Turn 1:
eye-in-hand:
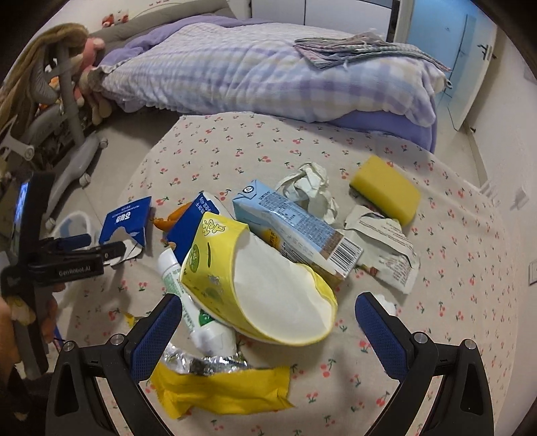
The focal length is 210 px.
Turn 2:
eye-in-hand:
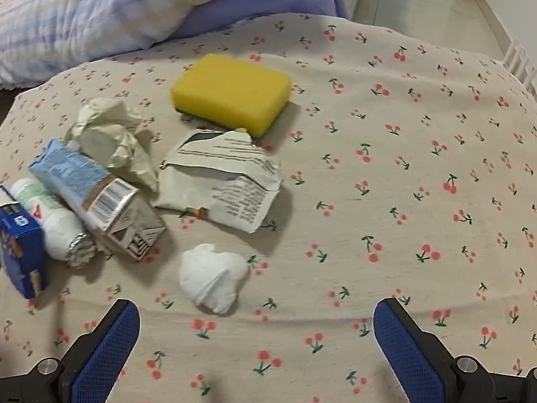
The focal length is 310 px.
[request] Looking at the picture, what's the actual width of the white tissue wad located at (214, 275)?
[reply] Best guess: 3.9 centimetres.
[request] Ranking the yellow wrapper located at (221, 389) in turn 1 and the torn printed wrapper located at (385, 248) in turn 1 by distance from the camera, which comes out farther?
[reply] The torn printed wrapper is farther.
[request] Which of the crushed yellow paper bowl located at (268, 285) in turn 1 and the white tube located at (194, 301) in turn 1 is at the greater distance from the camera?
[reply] The white tube is more distant.
